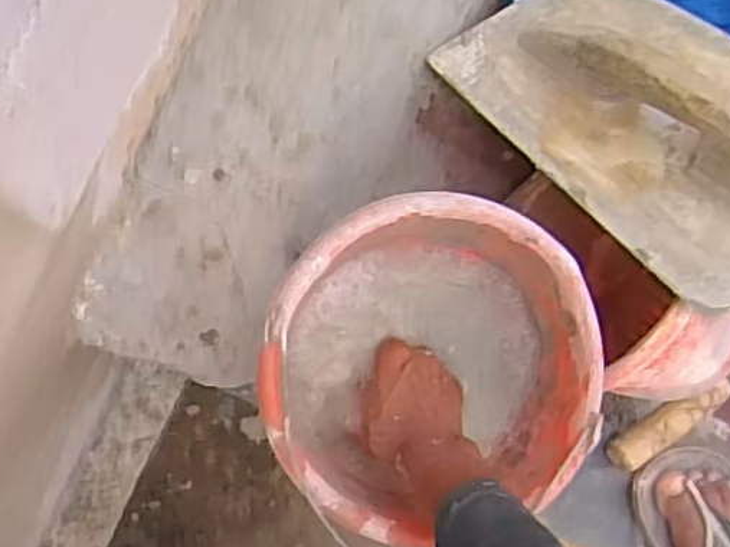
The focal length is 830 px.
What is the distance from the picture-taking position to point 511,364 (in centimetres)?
64.3

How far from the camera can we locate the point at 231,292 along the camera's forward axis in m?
0.664

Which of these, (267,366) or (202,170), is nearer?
(267,366)

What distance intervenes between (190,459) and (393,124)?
1.082 meters

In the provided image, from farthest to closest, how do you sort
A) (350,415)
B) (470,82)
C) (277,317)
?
(470,82) → (350,415) → (277,317)

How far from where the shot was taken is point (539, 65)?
28.59 inches

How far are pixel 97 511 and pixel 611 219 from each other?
1101 mm

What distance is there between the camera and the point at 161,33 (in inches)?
19.37

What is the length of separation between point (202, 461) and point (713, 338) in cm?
120.0

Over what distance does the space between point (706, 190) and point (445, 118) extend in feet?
0.821

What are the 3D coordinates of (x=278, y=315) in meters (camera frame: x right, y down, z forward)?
(-0.056, 0.028, 0.532)

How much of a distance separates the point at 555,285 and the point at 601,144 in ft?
0.457

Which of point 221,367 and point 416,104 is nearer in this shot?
point 221,367

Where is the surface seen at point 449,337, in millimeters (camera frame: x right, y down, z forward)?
(65, 50, 632)

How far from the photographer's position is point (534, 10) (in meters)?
0.768

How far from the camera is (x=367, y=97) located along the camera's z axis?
0.725 m

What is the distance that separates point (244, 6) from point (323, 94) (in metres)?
0.088

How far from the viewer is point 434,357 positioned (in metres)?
0.604

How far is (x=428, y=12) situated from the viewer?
74.6 cm

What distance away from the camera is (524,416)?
0.635m

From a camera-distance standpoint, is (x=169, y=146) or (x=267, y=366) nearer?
(x=267, y=366)

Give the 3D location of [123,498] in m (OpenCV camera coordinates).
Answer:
(-0.430, 0.400, 1.424)

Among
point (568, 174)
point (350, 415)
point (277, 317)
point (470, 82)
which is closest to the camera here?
point (277, 317)
